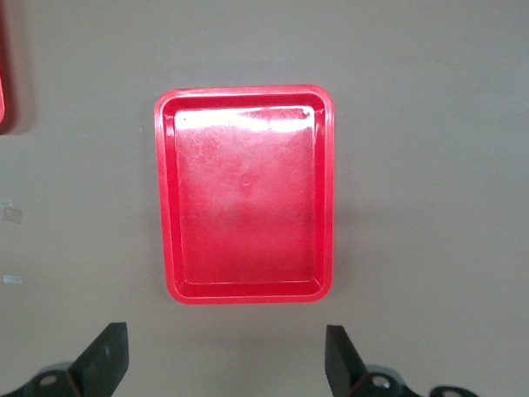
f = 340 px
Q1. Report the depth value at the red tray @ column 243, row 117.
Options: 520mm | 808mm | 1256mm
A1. 520mm

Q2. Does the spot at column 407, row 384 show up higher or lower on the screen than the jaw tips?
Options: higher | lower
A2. lower

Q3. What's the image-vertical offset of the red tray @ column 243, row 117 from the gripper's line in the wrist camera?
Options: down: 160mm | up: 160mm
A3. up: 160mm

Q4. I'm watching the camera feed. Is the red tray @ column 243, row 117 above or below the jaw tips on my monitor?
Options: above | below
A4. above

